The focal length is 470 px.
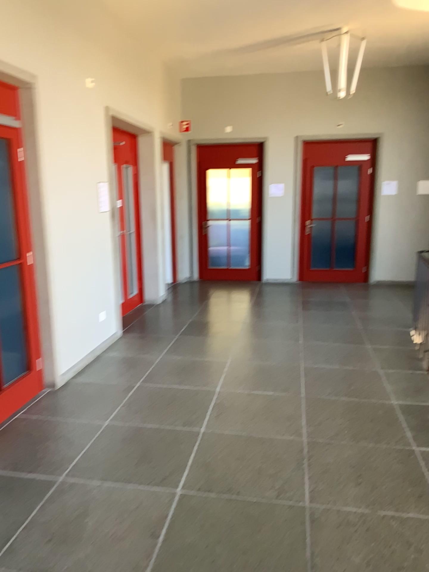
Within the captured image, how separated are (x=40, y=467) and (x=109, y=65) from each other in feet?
13.0

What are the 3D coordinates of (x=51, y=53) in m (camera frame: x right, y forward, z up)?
(-1.29, 3.78, 1.80)

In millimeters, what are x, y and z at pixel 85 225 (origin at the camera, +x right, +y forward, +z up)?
(-1213, 4473, 510)

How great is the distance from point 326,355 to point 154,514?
2.65 m

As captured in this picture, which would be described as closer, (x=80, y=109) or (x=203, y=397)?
(x=203, y=397)

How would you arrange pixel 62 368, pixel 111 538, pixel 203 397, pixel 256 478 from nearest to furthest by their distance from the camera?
pixel 111 538 → pixel 256 478 → pixel 203 397 → pixel 62 368

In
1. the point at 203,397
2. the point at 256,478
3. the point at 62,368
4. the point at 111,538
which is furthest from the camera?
the point at 62,368

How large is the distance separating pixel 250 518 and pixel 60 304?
2368mm

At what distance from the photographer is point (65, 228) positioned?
4.07 metres

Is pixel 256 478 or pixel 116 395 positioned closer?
pixel 256 478

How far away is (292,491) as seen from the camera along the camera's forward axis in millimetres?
2564

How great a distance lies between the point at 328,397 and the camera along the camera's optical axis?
12.1ft

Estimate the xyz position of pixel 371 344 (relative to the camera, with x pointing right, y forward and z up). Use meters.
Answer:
(1.61, 4.86, -0.66)

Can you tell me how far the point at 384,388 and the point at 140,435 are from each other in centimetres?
200

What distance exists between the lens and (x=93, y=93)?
458cm

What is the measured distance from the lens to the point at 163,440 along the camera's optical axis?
3088 millimetres

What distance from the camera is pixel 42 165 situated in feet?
11.9

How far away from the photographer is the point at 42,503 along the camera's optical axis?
248cm

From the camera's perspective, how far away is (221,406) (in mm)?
3555

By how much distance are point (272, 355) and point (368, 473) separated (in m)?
1.95

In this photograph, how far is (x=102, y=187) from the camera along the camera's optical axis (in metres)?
4.92

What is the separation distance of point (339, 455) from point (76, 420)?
5.92 feet
